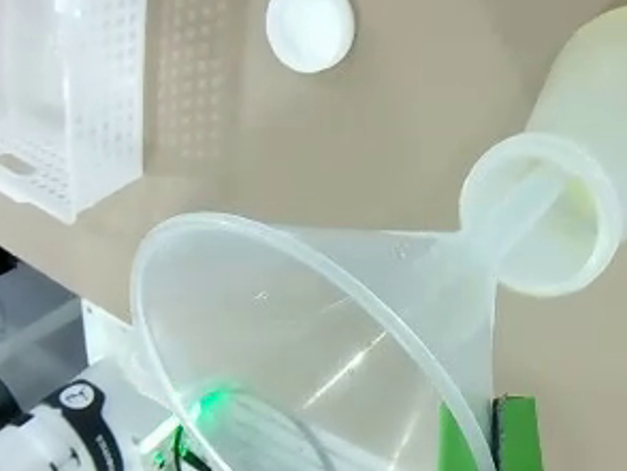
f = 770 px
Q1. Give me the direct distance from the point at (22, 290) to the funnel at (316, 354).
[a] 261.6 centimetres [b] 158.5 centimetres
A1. [a] 261.6 centimetres

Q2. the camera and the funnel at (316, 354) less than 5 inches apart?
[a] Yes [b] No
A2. [b] No

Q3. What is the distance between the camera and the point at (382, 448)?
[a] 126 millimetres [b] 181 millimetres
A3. [b] 181 millimetres

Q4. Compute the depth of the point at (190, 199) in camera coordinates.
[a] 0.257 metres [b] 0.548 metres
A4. [b] 0.548 metres

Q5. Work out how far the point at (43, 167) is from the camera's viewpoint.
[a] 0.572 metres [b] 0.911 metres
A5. [a] 0.572 metres

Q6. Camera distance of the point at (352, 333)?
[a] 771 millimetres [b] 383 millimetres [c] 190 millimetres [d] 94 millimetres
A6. [c] 190 millimetres

